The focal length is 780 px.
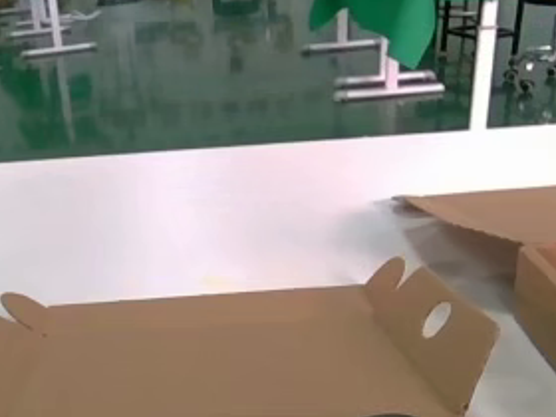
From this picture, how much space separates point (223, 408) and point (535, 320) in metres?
0.23

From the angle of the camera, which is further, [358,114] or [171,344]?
[358,114]

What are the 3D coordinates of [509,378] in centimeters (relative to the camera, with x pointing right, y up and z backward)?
(14.2, -10.6, -49.8)

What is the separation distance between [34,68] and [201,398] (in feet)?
17.66

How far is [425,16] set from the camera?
3175 mm

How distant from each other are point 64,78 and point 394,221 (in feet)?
15.60

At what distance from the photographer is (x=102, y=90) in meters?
4.79

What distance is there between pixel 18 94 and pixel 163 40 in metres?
1.53

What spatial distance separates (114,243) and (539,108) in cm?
368.8

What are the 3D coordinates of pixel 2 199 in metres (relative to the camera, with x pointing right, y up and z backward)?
(-0.297, 0.011, -0.817)

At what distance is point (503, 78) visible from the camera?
15.358ft

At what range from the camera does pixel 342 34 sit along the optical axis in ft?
18.46

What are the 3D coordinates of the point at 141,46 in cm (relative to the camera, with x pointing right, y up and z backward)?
(-102.0, 119.3, -586.9)

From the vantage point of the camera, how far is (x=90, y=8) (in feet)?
22.57

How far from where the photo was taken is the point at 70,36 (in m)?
6.08

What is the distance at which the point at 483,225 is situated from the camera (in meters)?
0.60

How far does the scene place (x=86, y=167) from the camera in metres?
0.90

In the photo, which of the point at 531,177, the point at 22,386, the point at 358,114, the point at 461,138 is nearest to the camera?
the point at 22,386

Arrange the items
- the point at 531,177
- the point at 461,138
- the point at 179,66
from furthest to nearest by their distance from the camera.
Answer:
the point at 179,66 > the point at 461,138 > the point at 531,177

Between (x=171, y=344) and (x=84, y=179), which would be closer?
(x=171, y=344)

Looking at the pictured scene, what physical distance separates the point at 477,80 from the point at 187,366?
315.1 centimetres

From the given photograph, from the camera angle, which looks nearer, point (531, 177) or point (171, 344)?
point (171, 344)

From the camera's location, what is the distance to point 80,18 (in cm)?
633.9
